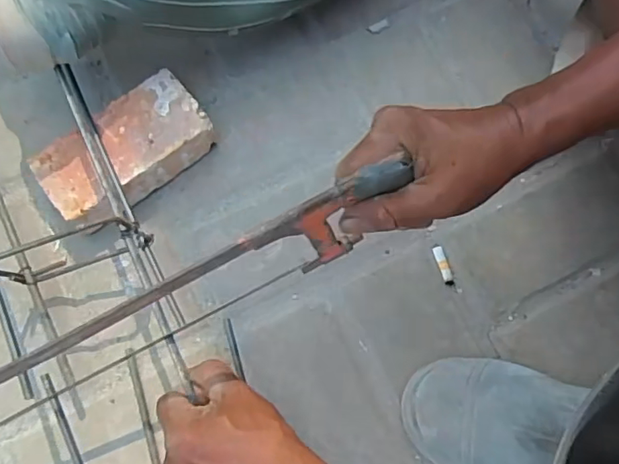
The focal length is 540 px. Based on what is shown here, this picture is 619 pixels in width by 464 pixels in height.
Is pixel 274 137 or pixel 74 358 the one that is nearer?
pixel 74 358

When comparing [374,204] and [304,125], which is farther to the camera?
[304,125]

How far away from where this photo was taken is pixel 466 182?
319 mm

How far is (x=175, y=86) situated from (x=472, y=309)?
0.343m

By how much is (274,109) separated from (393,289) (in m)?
0.213

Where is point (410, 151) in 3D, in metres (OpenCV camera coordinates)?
(0.059, -0.047, 0.313)

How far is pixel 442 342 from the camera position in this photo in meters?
0.490

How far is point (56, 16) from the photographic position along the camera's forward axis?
1.359ft

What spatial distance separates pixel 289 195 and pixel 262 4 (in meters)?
0.172

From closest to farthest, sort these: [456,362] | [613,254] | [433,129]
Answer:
[433,129], [456,362], [613,254]

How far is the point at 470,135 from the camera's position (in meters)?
0.319

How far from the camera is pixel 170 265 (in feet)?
1.624

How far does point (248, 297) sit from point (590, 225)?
0.326 meters

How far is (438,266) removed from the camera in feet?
1.654

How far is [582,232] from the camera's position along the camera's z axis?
505 mm

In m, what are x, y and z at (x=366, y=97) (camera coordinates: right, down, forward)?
(0.057, -0.136, 0.546)

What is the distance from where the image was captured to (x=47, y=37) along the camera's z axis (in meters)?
0.417

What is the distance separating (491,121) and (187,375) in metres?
0.275

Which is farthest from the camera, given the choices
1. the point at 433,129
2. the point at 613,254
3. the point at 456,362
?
the point at 613,254

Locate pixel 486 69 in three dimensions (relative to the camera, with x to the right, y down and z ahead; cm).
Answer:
(18.1, -16.6, 55.1)

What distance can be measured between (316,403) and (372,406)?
0.050 metres

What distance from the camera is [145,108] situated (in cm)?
49.7
